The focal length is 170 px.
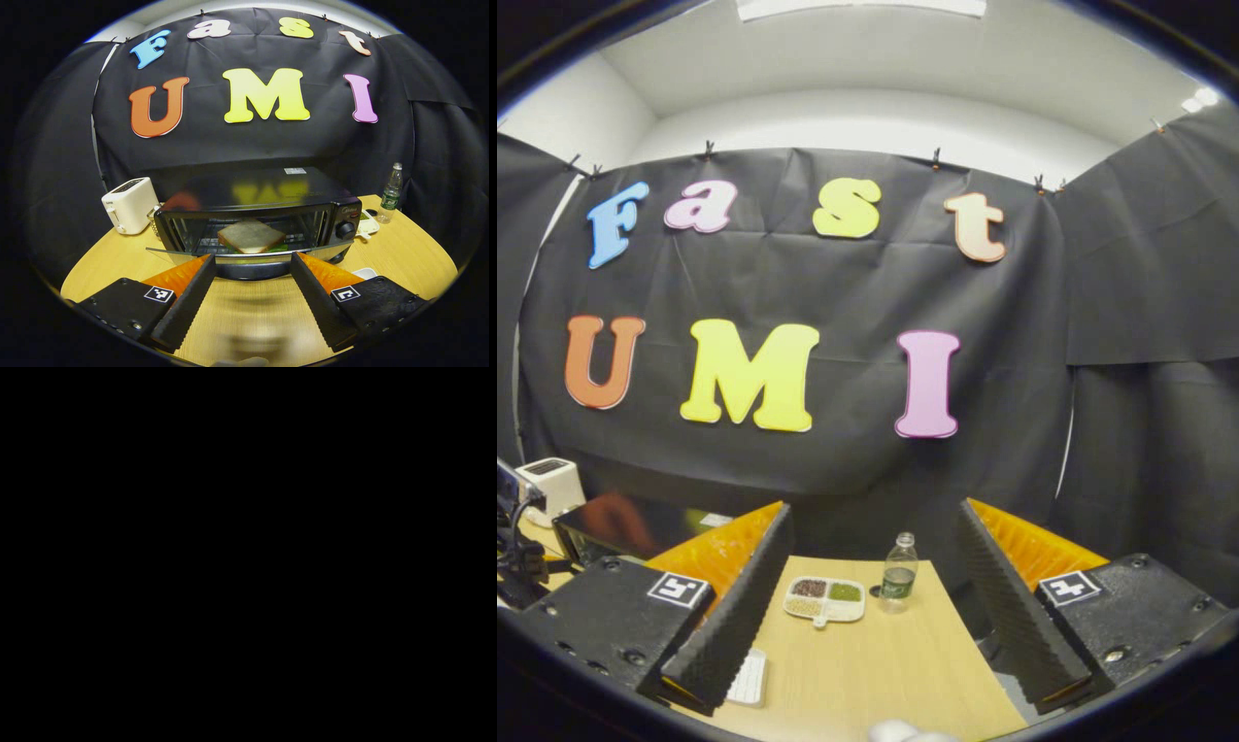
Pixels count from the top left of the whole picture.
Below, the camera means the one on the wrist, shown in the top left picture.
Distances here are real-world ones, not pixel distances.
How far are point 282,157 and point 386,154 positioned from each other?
607 mm

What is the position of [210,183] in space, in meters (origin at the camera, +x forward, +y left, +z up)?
(0.337, 0.071, 0.000)

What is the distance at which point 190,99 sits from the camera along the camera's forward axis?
0.578m

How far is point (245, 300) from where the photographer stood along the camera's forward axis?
0.234m

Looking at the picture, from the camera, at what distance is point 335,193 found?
240mm

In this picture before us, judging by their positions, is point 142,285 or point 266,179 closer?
point 142,285

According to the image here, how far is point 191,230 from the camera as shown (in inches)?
12.05

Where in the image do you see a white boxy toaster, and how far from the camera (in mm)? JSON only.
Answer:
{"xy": [130, 205], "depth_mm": 419}

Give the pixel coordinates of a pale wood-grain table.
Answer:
[390,250]

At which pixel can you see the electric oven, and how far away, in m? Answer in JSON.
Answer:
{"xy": [257, 214], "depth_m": 0.216}

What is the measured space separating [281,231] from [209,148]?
0.449 m

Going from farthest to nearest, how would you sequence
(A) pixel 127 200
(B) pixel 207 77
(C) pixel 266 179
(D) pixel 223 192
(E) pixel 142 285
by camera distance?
(B) pixel 207 77 → (A) pixel 127 200 → (C) pixel 266 179 → (D) pixel 223 192 → (E) pixel 142 285

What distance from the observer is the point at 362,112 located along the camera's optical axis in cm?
54.2

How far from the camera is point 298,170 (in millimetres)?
384

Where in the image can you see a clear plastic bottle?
(391, 194)

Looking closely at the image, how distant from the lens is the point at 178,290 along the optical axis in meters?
0.075

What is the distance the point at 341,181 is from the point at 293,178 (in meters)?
0.486

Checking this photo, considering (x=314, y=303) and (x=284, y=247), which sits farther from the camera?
(x=284, y=247)

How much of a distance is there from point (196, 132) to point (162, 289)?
63.9 centimetres

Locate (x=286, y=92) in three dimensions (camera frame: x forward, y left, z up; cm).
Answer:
(57.1, -16.9, 43.9)

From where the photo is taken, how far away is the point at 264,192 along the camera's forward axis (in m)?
0.269
